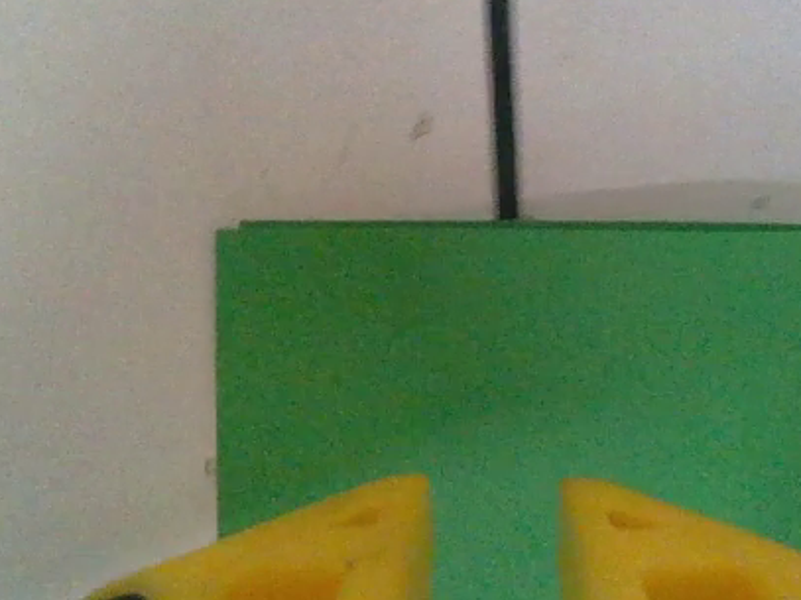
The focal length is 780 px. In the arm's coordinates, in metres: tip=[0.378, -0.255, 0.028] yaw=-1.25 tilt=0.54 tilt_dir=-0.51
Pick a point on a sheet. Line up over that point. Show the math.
Sheet: pixel (534, 345)
Where the gripper would land: (441, 462)
Error right in the picture ≈ 0.015 m
Error up in the picture ≈ 0.015 m
Picture right, in the arm's axes = (cos(yaw), sin(yaw)) = (cos(-1.25), sin(-1.25)) = (0.315, -0.949)
Picture up, in the arm's axes = (-sin(yaw), cos(yaw)) = (0.949, 0.315)
Move = error right * picture right + error up * picture up = 0.015 * (0.315, -0.949) + 0.015 * (0.949, 0.315) = (0.019, -0.010) m
Goal = tip + move = (0.378, -0.255) + (0.019, -0.010) = (0.397, -0.265) m
Distance to move = sqrt(0.019^2 + (-0.010)^2) = 0.021 m
Lined up to begin with (within 0.02 m)? 0.021 >= 0.02, so no
